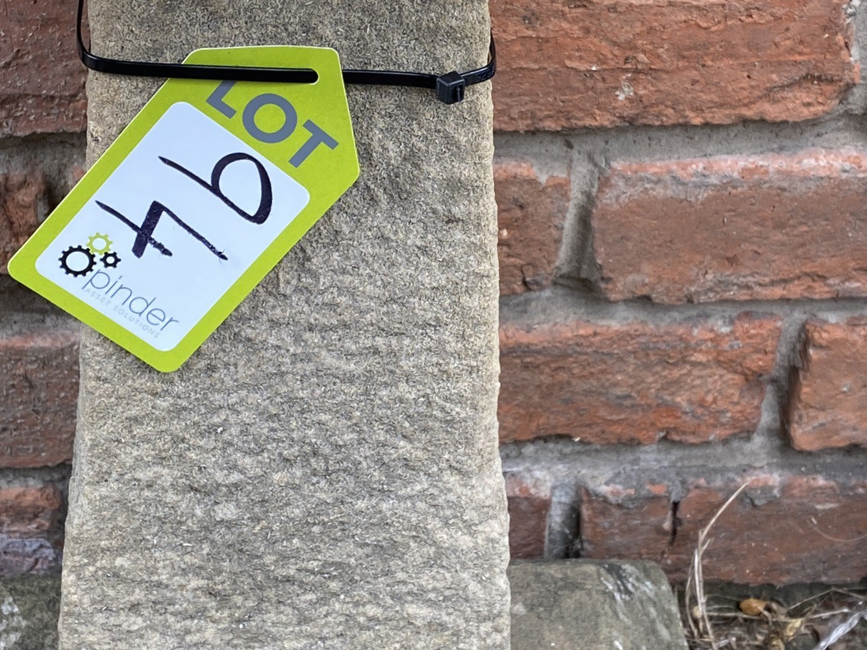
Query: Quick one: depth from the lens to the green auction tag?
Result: 26.3 inches
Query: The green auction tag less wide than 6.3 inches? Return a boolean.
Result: True
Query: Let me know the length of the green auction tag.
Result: 4.8 inches
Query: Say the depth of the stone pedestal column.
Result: 28.1 inches
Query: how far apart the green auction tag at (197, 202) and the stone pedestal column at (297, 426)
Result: 3.8 inches
